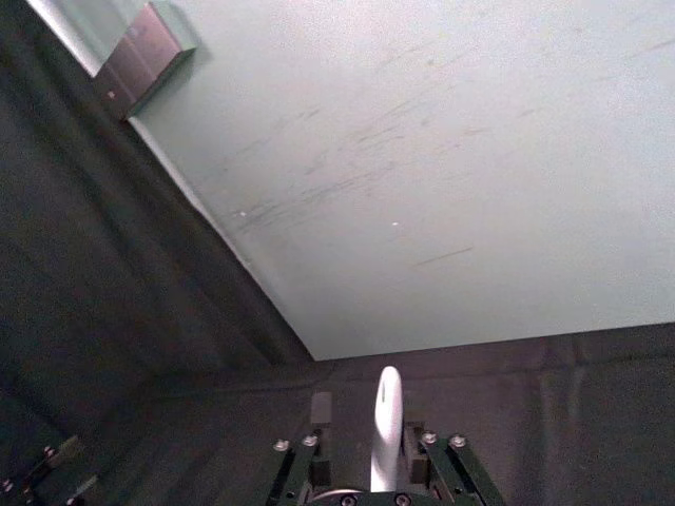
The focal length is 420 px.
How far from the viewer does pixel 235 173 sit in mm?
861

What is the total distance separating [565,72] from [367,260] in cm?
46.1

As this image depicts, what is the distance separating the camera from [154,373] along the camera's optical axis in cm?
93.3

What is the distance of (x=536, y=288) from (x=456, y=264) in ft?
0.462

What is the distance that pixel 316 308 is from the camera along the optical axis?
0.987 m

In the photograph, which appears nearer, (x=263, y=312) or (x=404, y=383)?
(x=404, y=383)

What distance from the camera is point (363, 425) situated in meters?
0.422

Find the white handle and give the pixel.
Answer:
(386, 428)

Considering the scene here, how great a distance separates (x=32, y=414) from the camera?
2.577 feet

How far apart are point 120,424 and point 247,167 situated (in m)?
0.548

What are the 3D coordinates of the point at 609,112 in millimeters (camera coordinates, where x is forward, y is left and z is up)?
(531, -351, 183)

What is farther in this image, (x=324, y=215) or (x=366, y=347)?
(x=366, y=347)

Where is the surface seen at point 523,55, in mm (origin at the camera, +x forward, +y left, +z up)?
(535, -242, 258)

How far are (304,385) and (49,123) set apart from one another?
0.746 metres

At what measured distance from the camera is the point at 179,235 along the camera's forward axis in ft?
3.068

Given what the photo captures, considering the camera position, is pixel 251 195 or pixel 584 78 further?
pixel 251 195

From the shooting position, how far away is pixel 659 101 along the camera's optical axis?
50.4 centimetres

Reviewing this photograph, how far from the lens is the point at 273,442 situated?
0.475 meters
